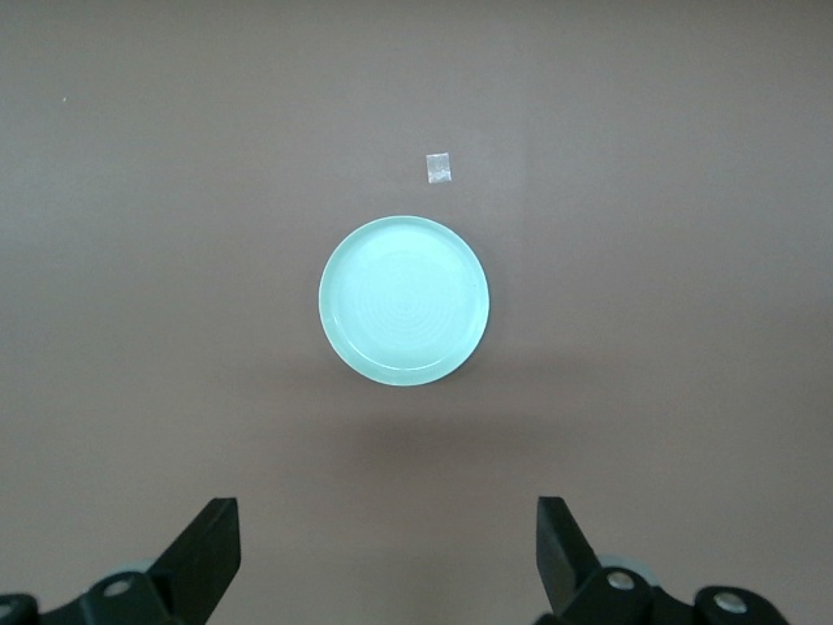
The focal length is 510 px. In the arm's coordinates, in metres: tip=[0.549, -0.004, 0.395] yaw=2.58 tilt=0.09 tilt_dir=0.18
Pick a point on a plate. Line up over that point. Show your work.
Plate: at (404, 293)
Where the gripper would land: (436, 320)
Error right in the picture ≈ -0.034 m
Error up in the picture ≈ 0.030 m
Picture right, in the arm's axes = (cos(yaw), sin(yaw)) = (cos(2.58), sin(2.58)) = (-0.846, 0.533)
Picture up, in the arm's axes = (-sin(yaw), cos(yaw)) = (-0.533, -0.846)
Move = error right * picture right + error up * picture up = -0.034 * (-0.846, 0.533) + 0.030 * (-0.533, -0.846) = (0.013, -0.044) m
Target = tip + move = (0.549, -0.004) + (0.013, -0.044) = (0.562, -0.048) m
Distance to move = sqrt(0.013^2 + (-0.044)^2) = 0.046 m
Lined up before moving (within 0.02 m)? 0.046 >= 0.02, so no
